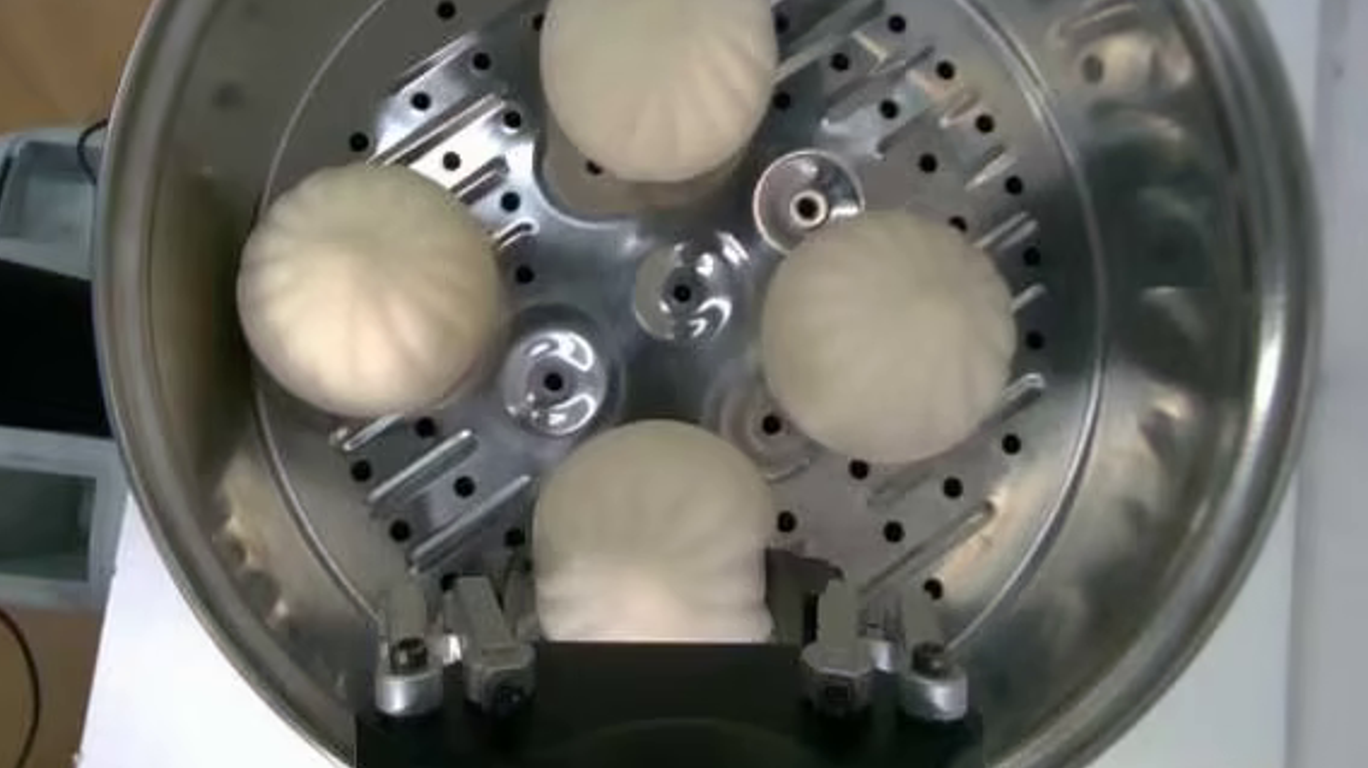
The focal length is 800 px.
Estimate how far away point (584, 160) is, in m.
0.26
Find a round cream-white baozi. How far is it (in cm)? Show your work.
Location: (369, 280)
Opposite edges: (263, 221), (474, 362)
Span in the image = sqrt((474 - 263)^2 + (362 - 221)^2) = 254 px
True span ≈ 7.0 cm
Distance = focal length * true span / span in the image = 800 * 7.0 / 254 = 22.0 cm
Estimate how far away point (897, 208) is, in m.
0.26
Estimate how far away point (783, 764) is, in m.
0.13
